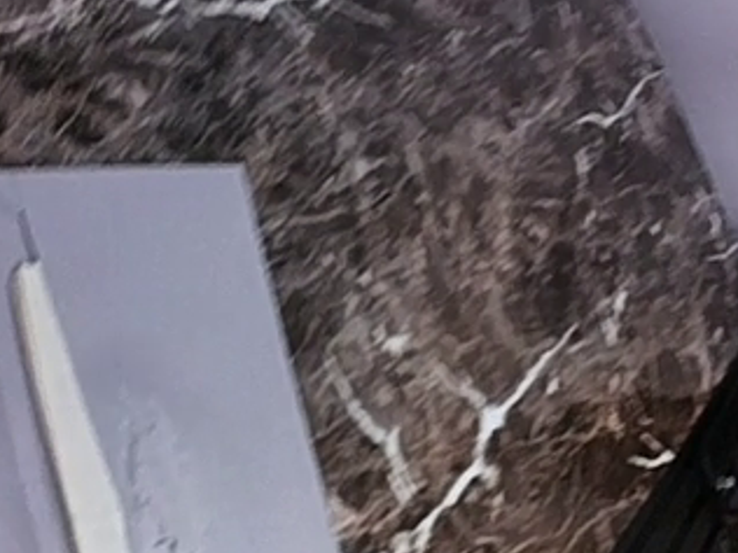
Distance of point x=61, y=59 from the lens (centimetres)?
26.8 cm
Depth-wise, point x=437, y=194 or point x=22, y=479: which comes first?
Point x=22, y=479
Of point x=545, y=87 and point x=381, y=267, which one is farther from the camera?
Point x=545, y=87
